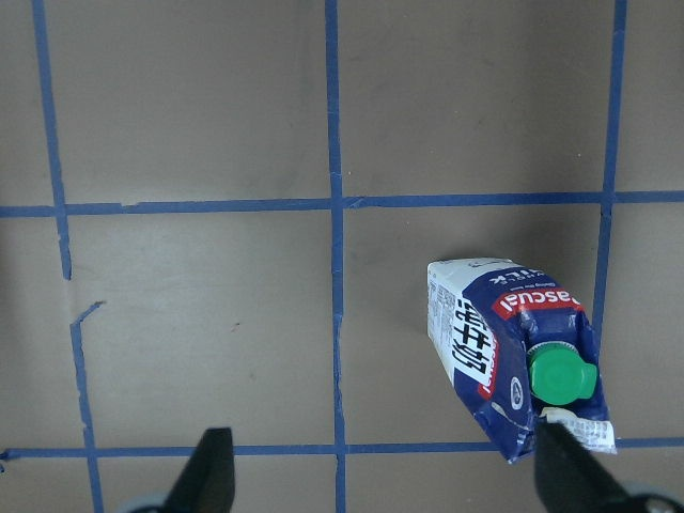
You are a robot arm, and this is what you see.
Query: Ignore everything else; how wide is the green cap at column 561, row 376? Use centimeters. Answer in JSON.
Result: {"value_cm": 3.6}
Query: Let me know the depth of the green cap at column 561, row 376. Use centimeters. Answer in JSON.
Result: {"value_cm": 26.4}
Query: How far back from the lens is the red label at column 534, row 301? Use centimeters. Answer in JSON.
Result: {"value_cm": 28.4}
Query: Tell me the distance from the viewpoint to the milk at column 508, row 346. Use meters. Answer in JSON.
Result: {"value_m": 0.282}
